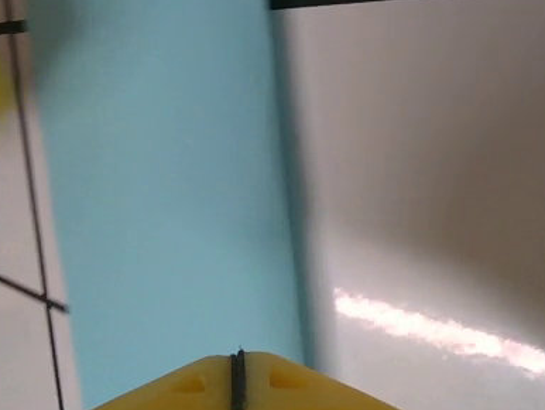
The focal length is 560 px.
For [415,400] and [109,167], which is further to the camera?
[109,167]

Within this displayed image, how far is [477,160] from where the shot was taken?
0.102 meters

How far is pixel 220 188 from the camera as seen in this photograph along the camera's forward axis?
140mm

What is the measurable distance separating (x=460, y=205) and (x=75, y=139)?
0.390ft

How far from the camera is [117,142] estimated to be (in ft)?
0.522

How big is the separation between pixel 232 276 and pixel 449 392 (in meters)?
0.057

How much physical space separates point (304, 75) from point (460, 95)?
0.033 m

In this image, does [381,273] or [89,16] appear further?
[89,16]

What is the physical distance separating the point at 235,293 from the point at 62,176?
0.251ft

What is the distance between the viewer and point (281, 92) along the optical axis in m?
0.122

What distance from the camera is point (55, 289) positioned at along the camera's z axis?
201mm

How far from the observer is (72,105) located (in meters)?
0.168

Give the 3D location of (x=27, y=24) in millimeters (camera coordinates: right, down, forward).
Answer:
(-79, -58, 172)

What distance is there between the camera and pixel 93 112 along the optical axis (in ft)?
0.533

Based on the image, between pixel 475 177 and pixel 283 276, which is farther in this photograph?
pixel 283 276

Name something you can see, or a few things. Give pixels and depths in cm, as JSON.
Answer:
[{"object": "paper", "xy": [157, 147], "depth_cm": 15.0}]

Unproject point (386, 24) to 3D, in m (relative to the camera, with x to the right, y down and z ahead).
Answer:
(0.021, -0.034, 0.104)

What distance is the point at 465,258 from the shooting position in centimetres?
10.8
